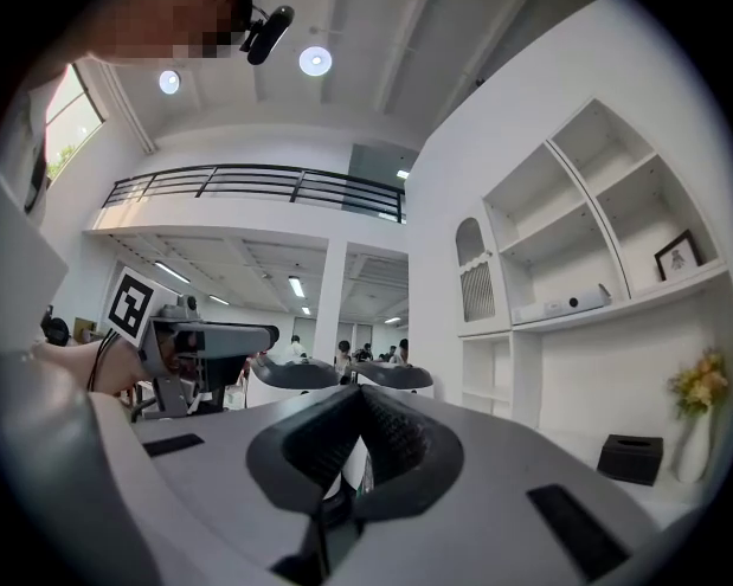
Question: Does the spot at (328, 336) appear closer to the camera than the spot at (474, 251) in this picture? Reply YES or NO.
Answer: NO.

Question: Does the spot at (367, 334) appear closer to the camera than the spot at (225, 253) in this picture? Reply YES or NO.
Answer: NO.

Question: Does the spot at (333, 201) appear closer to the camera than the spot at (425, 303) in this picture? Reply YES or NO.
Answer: NO.

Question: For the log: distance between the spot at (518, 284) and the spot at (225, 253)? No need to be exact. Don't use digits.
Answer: Three hundred seventy-four centimetres.

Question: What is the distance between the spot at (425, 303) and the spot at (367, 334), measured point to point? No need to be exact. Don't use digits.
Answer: Four hundred seven centimetres.

